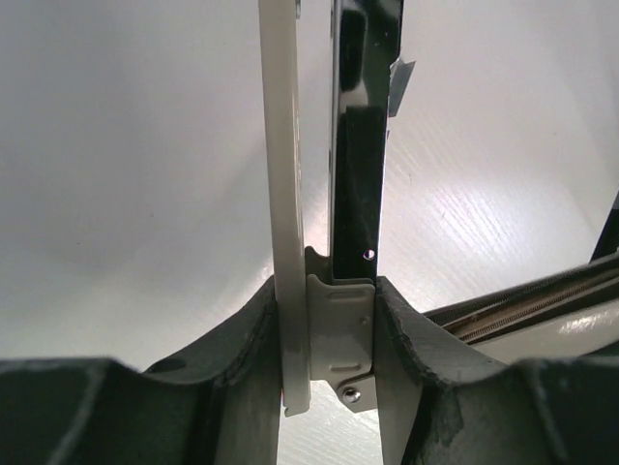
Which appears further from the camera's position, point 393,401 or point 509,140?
point 509,140

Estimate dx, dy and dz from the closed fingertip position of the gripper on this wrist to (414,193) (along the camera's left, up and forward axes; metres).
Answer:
(-0.055, 0.042, 0.094)

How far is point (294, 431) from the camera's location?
0.695 ft

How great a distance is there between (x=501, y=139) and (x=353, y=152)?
0.711 feet

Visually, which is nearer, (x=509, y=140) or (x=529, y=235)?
(x=509, y=140)

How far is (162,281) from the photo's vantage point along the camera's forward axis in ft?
0.557

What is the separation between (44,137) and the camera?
0.474ft

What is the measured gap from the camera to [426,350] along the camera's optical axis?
80mm

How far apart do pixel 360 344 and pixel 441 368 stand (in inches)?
2.56

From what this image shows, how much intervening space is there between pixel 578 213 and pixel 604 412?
15.74 inches

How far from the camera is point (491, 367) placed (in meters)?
0.067

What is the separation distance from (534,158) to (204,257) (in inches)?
10.39

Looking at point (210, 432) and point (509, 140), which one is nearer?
point (210, 432)

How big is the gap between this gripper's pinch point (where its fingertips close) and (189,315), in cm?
6.5

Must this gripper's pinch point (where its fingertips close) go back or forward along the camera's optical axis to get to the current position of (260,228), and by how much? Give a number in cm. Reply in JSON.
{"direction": "forward", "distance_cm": 4.2}

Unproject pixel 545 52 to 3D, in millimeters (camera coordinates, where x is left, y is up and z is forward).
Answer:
(-180, 137, 306)

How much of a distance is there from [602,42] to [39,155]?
43.7 cm

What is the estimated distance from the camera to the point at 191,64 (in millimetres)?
168

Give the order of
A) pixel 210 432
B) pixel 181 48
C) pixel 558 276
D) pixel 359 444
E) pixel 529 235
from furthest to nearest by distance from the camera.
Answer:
pixel 529 235
pixel 359 444
pixel 181 48
pixel 558 276
pixel 210 432

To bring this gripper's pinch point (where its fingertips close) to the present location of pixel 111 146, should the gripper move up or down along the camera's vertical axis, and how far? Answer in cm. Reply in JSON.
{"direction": "up", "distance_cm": 5.0}

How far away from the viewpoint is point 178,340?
175 mm

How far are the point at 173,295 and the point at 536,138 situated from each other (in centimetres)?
28.5

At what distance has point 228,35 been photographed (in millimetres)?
175

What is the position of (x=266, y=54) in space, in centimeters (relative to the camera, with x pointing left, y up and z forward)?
(1.0, 4.0, 9.6)

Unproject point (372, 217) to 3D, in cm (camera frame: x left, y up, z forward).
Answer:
(-1.8, 0.4, 11.9)

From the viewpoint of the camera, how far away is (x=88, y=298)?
15.6 cm

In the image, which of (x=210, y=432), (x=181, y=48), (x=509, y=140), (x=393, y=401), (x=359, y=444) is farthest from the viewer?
(x=509, y=140)
